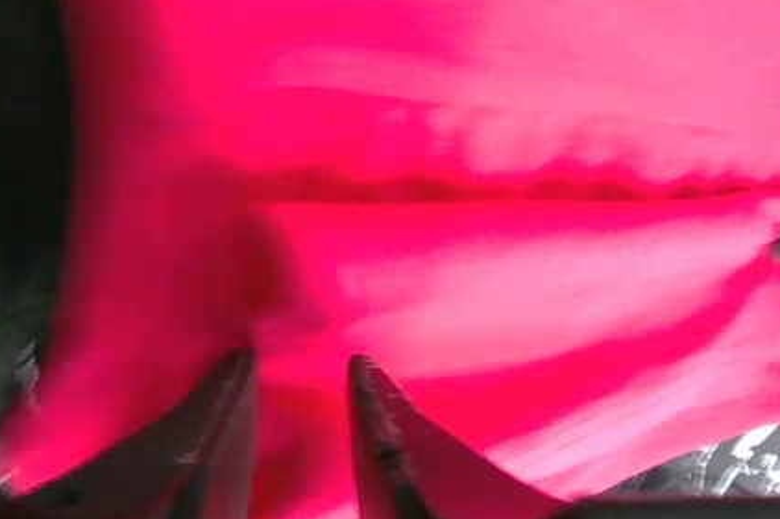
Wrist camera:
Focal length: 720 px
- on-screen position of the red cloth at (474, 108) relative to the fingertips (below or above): Above.
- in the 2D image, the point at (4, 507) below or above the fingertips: Below.
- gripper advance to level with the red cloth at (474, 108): 4 centimeters.
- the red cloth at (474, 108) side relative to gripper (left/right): Right.
